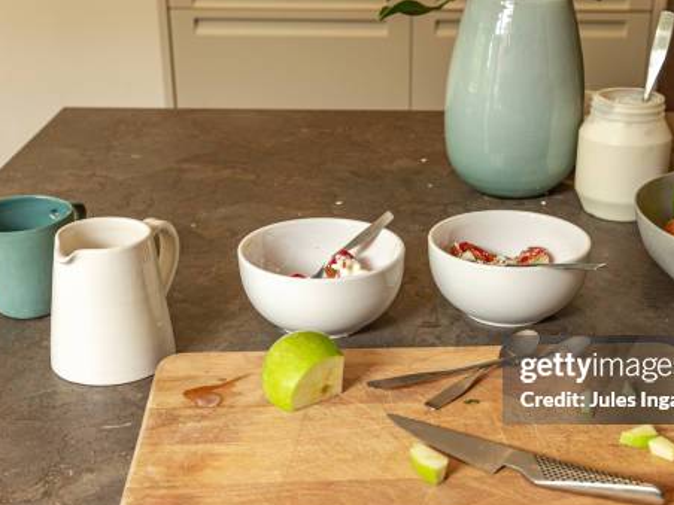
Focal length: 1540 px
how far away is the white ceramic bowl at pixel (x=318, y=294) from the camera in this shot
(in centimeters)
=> Approx. 129.1 cm.
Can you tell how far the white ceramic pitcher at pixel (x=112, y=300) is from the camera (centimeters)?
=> Approx. 122.9 cm.
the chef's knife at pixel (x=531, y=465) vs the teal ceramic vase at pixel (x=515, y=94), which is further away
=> The teal ceramic vase.
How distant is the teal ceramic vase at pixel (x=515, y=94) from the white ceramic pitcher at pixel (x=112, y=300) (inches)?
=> Approx. 21.7 in.
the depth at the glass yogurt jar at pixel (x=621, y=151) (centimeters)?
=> Approx. 158.3 cm.
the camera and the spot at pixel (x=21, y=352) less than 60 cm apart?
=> No.
